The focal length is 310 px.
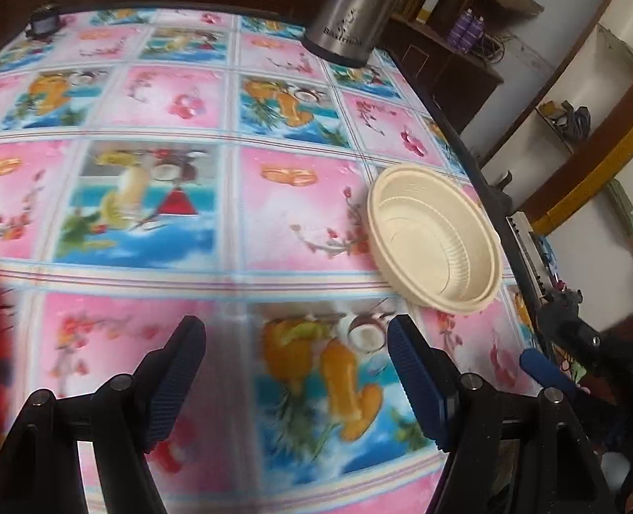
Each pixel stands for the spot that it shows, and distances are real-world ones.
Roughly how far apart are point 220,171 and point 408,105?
35.7 centimetres

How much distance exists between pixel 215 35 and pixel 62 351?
1.575 ft

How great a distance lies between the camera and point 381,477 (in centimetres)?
16.7

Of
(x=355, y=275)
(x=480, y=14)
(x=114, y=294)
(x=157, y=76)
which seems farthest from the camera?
(x=480, y=14)

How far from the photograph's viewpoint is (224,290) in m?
0.203

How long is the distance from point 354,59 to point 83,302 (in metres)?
0.512

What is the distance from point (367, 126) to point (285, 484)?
0.383 meters

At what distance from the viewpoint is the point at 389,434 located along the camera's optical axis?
18.7 cm

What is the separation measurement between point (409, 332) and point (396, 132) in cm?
35.3

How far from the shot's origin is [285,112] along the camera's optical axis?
1.062 feet

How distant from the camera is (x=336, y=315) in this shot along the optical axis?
224mm

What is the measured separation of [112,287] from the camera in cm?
17.2

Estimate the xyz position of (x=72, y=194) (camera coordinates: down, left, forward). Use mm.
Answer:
(-48, 195, 188)

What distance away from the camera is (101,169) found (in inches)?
8.18

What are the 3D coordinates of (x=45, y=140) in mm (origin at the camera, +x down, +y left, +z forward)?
(-109, 259, 195)

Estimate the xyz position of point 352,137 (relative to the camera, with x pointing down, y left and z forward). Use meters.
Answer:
(-0.141, -0.044, 0.344)

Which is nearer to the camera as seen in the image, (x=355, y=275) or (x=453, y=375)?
(x=453, y=375)

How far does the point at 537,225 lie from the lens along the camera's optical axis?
1.072 m

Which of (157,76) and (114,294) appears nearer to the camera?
(114,294)

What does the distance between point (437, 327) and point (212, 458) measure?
0.203m

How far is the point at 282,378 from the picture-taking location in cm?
18.7

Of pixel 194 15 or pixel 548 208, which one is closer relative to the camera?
pixel 194 15

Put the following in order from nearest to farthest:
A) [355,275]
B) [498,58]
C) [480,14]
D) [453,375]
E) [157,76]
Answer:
[453,375], [355,275], [157,76], [480,14], [498,58]
